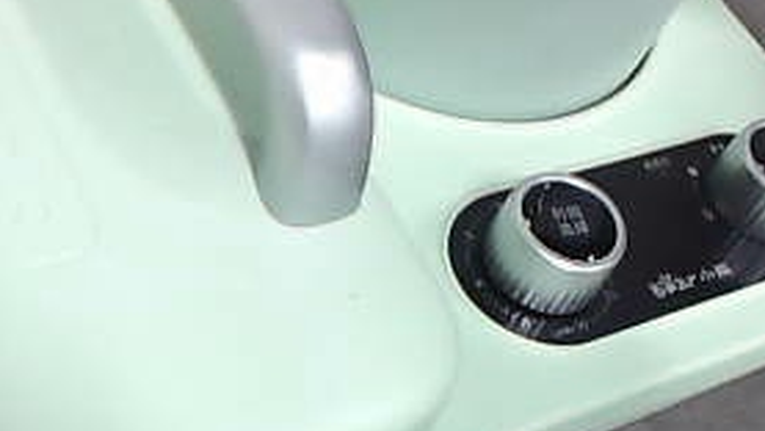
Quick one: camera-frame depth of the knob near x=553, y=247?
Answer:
12.6 inches.
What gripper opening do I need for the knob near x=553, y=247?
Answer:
1.3 inches.
